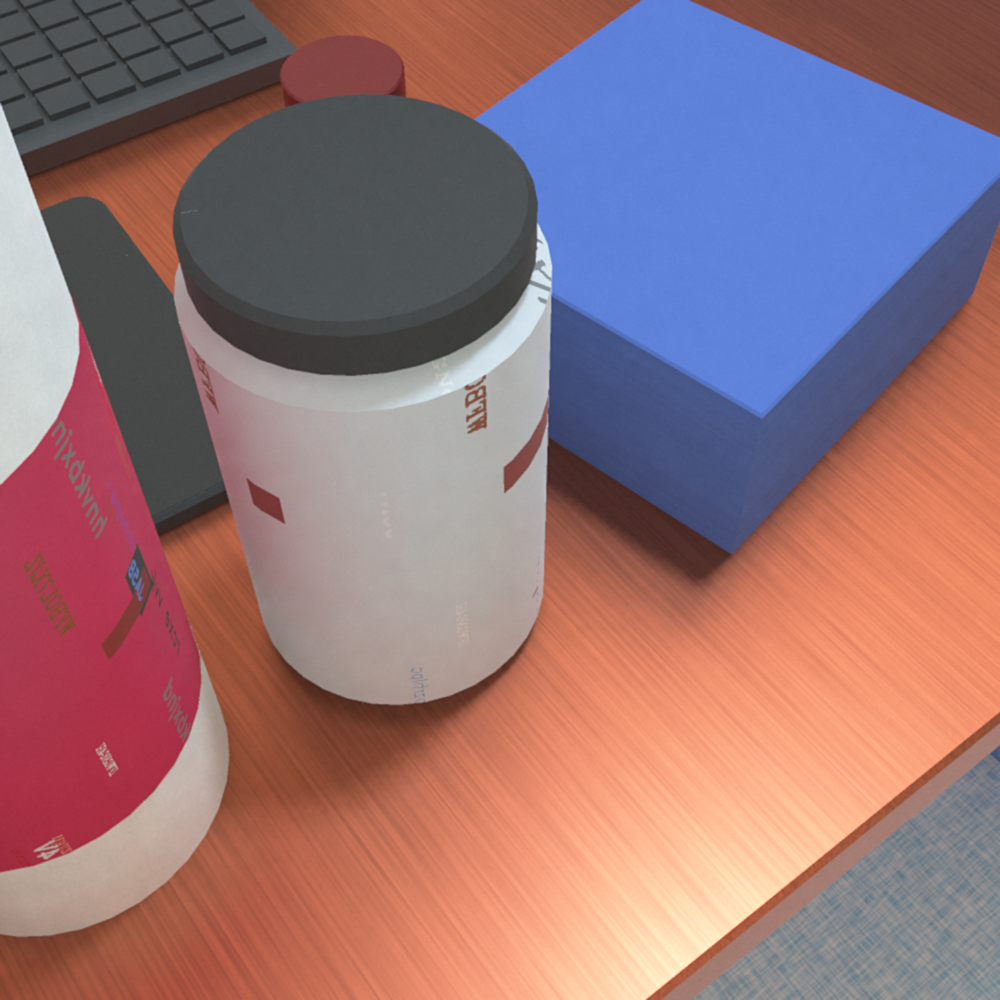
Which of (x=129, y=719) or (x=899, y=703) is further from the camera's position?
(x=899, y=703)

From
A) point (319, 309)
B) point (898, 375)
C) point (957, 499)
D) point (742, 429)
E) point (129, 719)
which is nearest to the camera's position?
point (319, 309)

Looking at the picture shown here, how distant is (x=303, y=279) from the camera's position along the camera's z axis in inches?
10.26

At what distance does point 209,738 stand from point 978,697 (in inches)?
8.18

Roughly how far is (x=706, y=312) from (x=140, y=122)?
0.264 meters

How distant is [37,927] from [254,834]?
2.21 inches

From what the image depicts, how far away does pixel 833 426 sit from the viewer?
409mm

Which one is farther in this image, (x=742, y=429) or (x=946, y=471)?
(x=946, y=471)

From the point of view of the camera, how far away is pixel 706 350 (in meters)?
0.362

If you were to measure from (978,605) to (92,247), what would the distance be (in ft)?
1.049

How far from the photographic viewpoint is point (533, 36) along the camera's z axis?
22.14 inches

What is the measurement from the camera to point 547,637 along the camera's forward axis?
38.0 centimetres

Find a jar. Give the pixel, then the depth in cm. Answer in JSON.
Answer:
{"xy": [375, 385], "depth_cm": 26.5}

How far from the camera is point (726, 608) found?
0.385 m

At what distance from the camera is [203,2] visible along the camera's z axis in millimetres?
552

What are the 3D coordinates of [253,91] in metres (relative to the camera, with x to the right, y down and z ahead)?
(-0.100, -0.166, 0.538)

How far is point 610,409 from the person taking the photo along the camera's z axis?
39.2 cm

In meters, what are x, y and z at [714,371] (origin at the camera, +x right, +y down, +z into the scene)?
(0.058, -0.035, 0.357)
